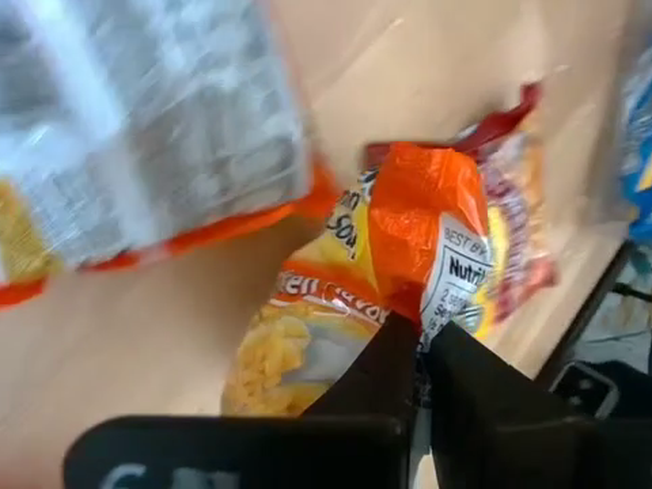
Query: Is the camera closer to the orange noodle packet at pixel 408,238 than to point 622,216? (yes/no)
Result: Yes.
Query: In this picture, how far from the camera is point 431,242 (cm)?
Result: Approximately 9.9 cm.
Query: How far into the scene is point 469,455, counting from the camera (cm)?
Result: Approximately 6.3 cm.
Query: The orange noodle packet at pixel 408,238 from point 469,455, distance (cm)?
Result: Approximately 5.0 cm.
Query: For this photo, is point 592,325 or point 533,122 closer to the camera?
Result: Point 533,122.
